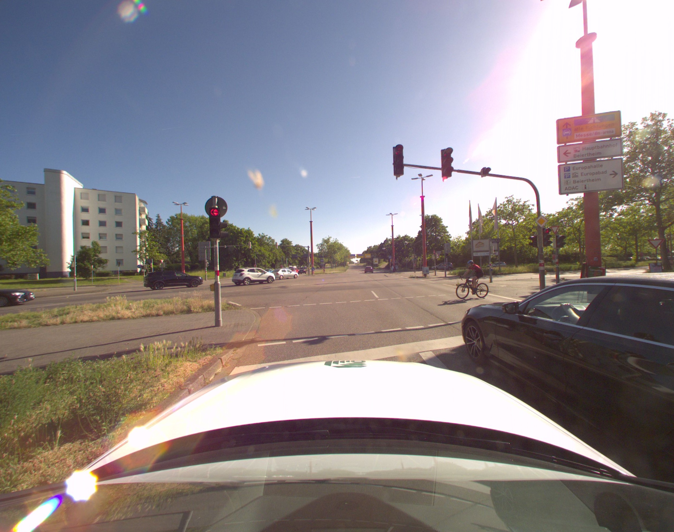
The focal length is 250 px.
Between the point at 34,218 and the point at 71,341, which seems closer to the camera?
the point at 71,341

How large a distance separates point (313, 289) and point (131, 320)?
1016cm

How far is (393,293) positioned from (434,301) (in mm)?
3448

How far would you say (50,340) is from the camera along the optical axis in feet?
19.5

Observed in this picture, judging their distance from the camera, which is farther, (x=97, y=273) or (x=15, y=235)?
(x=97, y=273)

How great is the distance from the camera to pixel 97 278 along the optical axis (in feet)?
149

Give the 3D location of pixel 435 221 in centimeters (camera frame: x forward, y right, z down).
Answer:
(6545, 2429, -1109)

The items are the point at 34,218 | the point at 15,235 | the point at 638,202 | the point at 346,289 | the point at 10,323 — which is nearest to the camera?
the point at 10,323

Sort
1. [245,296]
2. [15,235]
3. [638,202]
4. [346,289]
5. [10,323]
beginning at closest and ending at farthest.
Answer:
1. [10,323]
2. [245,296]
3. [346,289]
4. [638,202]
5. [15,235]

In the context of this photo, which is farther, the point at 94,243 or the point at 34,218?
the point at 34,218

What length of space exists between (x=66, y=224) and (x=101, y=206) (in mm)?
7387

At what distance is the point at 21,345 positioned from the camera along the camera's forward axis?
5.62m

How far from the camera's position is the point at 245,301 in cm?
1174

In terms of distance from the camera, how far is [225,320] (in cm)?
761

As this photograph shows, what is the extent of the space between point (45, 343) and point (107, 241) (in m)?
65.8

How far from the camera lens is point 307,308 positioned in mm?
9496

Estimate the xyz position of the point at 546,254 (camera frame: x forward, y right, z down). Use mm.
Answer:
(74370, 60483, -3035)

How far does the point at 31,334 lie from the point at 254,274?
1732 cm

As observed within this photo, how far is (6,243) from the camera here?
107 feet

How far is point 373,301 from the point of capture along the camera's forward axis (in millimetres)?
11089

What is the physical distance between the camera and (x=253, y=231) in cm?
6671

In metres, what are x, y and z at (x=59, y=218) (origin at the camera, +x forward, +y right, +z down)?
(47.95, -53.65, -8.73)

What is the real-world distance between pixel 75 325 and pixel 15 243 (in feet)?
157
